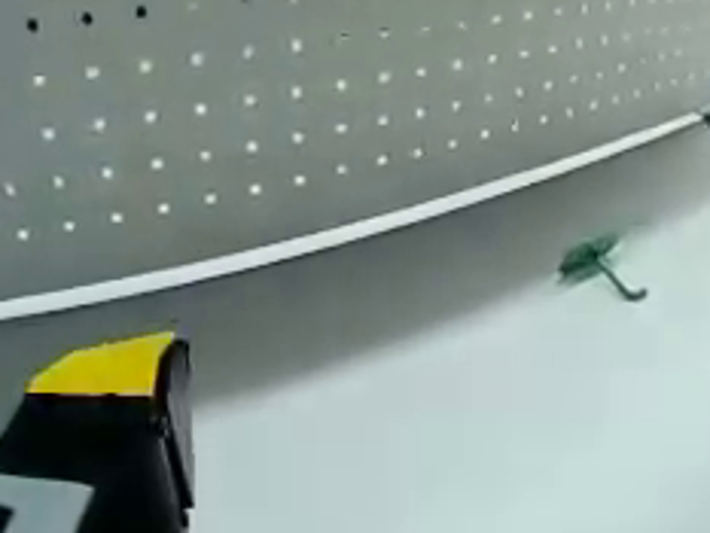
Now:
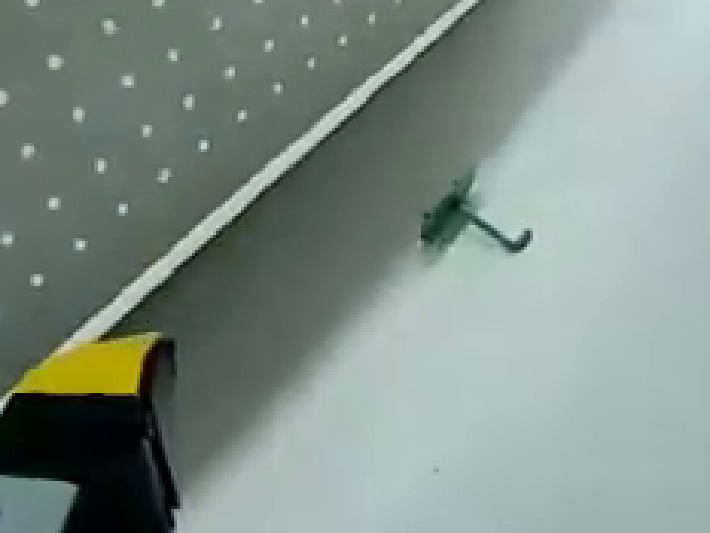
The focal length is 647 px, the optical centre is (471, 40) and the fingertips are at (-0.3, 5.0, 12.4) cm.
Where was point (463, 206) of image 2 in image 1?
[601, 259]
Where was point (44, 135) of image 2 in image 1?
[267, 95]
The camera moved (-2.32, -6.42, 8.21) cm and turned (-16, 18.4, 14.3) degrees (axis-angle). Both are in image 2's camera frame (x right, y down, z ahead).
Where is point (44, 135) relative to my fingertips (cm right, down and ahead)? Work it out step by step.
Same point in image 1: (267, 95)
Lens distortion: too large to triangulate
Depth ≈ 20.0 cm
Right of the camera ≈ -15.8 cm
Down from the camera ≈ 3.5 cm
Offset = (right, down, depth) - fingertips = (-15.8, 3.5, 20.0) - (-0.3, 5.0, 12.4) = (-15.5, -1.5, 7.6) cm
If I closed now, would that point be between the fingertips? no
